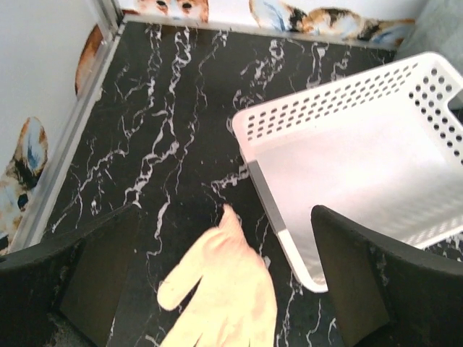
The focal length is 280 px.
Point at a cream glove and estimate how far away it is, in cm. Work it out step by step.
Location: (230, 311)
Endpoints: (167, 276), (270, 276)
Apparent size = 270 − 167 = 103 px
Physical size ≈ 12.0 cm
Distance from the camera = focal length × physical size ÷ apparent size = 280 × 12.0 ÷ 103 = 32.6 cm
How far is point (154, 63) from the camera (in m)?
0.470
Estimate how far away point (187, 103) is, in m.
0.439
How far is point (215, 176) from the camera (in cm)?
39.1
